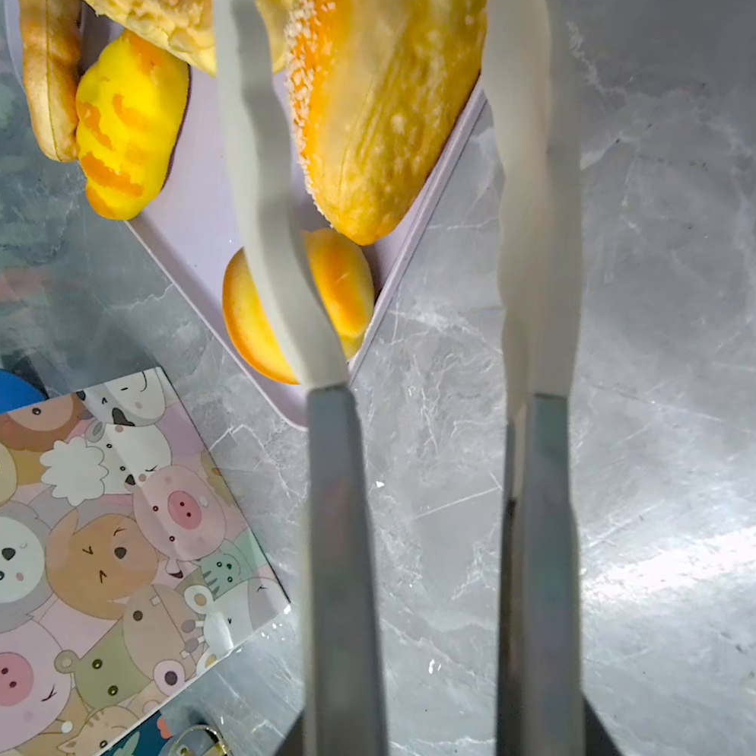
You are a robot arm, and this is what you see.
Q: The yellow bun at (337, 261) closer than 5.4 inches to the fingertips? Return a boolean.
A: False
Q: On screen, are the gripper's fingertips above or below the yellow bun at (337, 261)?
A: Below
